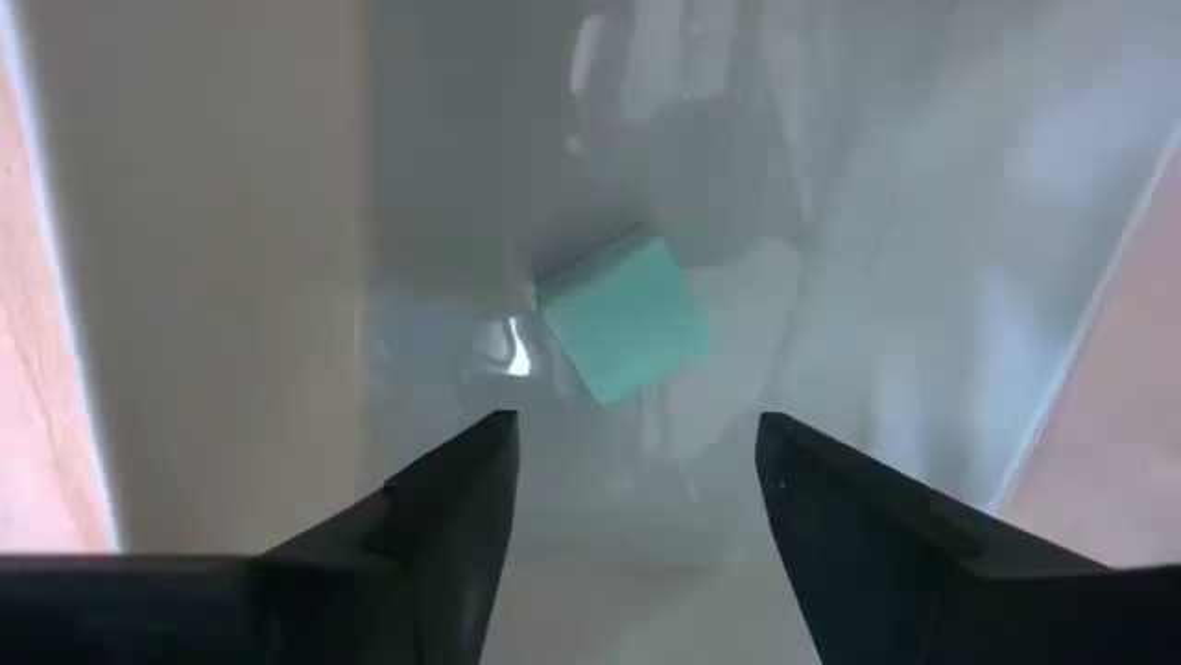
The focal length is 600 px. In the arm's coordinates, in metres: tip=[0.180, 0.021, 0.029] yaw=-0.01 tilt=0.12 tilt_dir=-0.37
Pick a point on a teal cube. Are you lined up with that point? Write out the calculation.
Teal cube: pixel (626, 314)
Where the gripper would land: (628, 381)
Offset right in the picture ≈ 0.000 m
Offset up in the picture ≈ 0.015 m
Picture right, in the arm's axes = (cos(yaw), sin(yaw)) = (cos(-0.01), sin(-0.01)) = (1.000, -0.010)
Picture up, in the arm's axes = (-sin(yaw), cos(yaw)) = (0.010, 1.000)
Move = offset right × picture right + offset up × picture up = 0.000 × (1.000, -0.010) + 0.015 × (0.010, 1.000) = (0.000, 0.015) m
Target = tip + move = (0.180, 0.021) + (0.000, 0.015) = (0.180, 0.036) m
Distance to move = √(0.000² + 0.015²) = 0.015 m
Lined up (within 0.02 m)? 0.015 < 0.02, so yes
